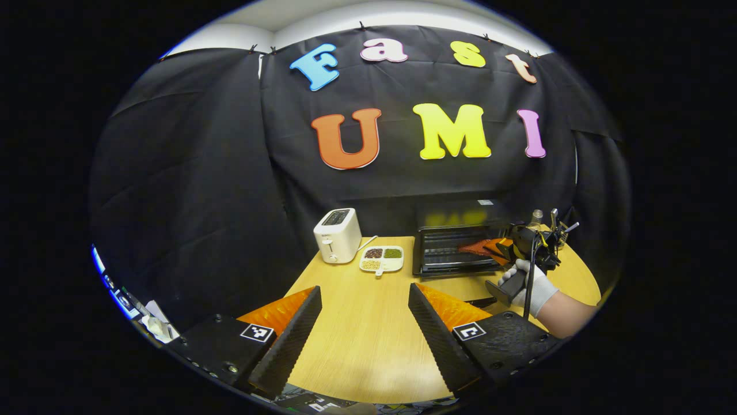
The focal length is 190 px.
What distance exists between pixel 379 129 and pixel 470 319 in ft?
2.529

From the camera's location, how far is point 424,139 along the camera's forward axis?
0.691m

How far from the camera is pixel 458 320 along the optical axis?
0.260 ft

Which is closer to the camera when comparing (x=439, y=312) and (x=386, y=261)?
(x=439, y=312)

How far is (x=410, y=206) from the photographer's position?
0.788 m

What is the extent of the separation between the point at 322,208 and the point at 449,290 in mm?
649

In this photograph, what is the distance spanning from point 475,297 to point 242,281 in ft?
2.877

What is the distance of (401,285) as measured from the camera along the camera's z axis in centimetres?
49.7

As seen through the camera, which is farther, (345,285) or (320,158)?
(320,158)

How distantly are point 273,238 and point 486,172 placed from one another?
102.8 centimetres

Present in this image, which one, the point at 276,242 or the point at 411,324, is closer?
the point at 411,324

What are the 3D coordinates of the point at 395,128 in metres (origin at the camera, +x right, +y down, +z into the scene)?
(0.117, -0.392, 0.687)

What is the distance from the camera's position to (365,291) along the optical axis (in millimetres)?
493

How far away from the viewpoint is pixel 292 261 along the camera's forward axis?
86.3cm

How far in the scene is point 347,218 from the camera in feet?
2.138

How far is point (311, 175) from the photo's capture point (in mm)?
774

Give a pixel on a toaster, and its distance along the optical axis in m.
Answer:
[337, 234], 0.582 m

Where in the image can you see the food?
(475, 246)

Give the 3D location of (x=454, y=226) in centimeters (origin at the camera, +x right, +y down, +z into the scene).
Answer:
(22.2, 4.4, 42.8)

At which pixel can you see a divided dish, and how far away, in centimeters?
(381, 259), 61.5 centimeters

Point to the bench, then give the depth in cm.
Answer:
(357, 323), 38.3 cm
